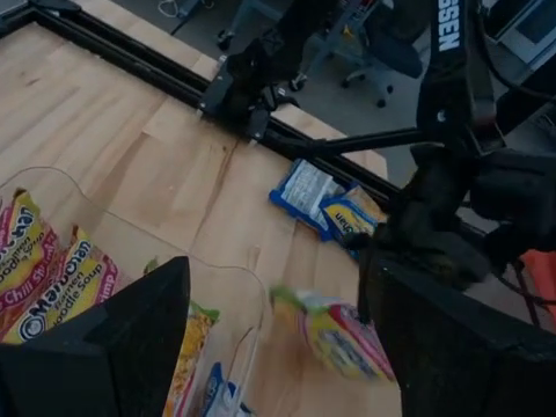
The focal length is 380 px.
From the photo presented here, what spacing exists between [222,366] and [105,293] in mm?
158

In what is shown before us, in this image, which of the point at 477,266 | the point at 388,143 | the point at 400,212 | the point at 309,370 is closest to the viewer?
the point at 477,266

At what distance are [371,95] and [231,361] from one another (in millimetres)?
3352

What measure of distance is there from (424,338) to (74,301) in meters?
0.311

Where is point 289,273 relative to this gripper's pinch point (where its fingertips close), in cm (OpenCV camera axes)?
(1.3, 7.4, 43.3)

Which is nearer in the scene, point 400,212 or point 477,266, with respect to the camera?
point 477,266

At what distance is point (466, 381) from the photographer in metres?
0.070

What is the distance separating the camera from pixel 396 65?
3167 millimetres

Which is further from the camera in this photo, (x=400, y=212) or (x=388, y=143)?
(x=388, y=143)

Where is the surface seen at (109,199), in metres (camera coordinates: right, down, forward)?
(-0.217, -0.011, 0.468)

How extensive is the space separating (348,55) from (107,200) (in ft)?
10.630

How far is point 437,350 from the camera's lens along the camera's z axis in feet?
0.254

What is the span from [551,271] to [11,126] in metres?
3.445

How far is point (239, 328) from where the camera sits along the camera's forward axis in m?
0.452

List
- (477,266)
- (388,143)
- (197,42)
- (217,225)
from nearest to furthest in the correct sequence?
1. (477,266)
2. (217,225)
3. (388,143)
4. (197,42)

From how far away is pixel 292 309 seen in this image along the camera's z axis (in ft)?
1.660

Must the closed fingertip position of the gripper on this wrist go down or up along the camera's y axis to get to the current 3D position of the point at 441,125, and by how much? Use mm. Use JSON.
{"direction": "up", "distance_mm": 105}

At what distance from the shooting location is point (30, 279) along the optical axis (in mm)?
302

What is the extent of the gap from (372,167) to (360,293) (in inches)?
19.09

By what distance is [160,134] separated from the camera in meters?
0.582

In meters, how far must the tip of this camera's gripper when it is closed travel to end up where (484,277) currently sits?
0.280

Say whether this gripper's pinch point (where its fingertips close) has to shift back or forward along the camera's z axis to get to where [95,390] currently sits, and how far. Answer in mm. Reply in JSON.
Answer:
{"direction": "back", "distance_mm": 59}

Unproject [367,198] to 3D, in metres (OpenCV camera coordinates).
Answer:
(0.158, -0.017, 0.680)

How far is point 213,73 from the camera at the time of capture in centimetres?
75.3

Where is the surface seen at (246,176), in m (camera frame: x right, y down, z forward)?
(-0.054, -0.053, 0.622)

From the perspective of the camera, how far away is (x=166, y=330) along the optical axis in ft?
0.265
